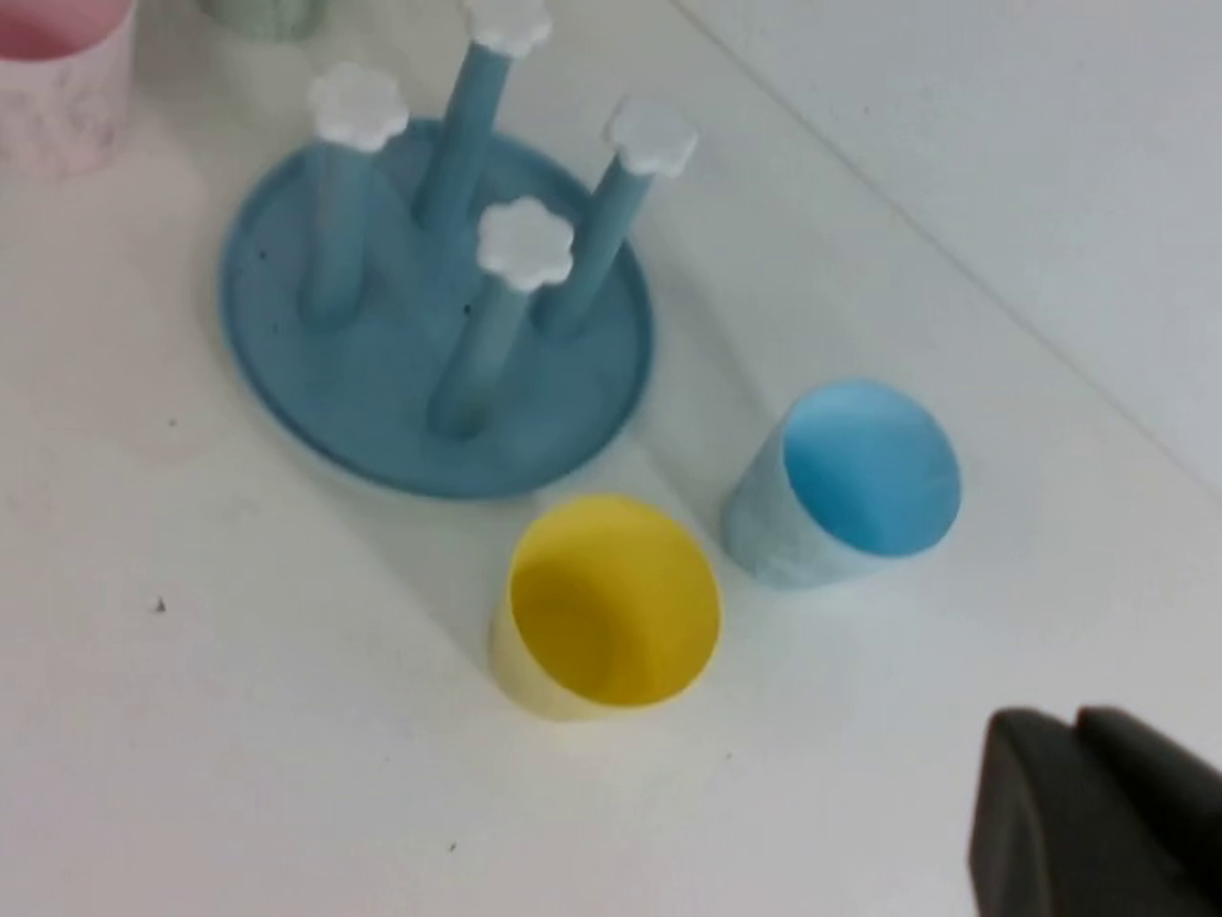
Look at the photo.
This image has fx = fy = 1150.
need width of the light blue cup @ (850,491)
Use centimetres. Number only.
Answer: 7.1
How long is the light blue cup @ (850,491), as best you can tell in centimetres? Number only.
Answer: 10.1
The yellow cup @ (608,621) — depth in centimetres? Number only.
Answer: 46.2
